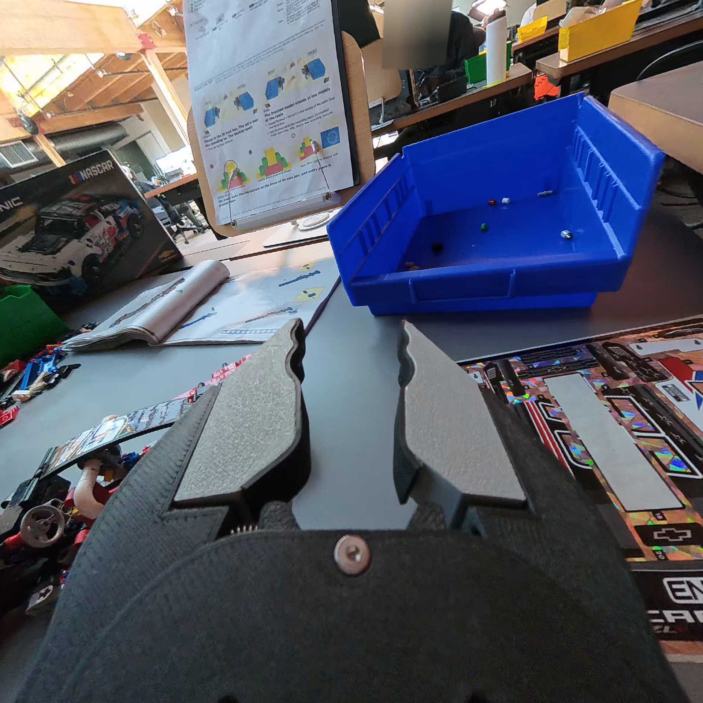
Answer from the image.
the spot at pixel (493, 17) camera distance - 114.9 cm.
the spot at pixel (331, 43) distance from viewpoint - 43.6 cm.
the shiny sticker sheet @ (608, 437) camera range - 15.9 cm.
